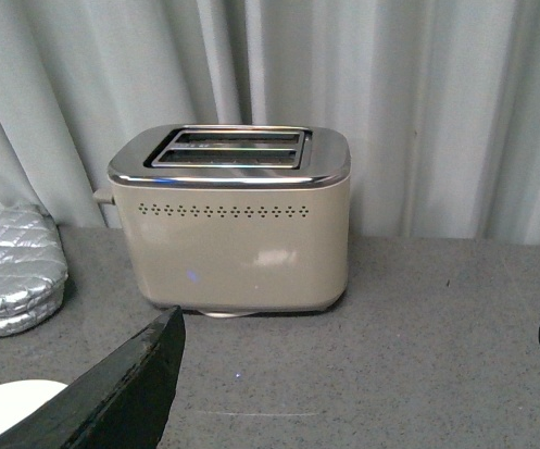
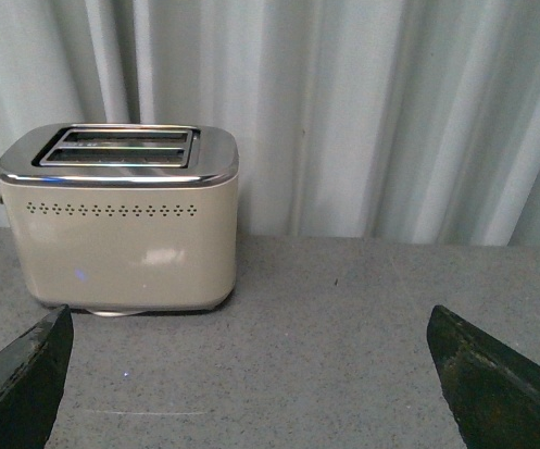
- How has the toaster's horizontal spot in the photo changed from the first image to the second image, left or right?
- left
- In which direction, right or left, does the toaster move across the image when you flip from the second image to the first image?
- right
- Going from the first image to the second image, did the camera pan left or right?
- right
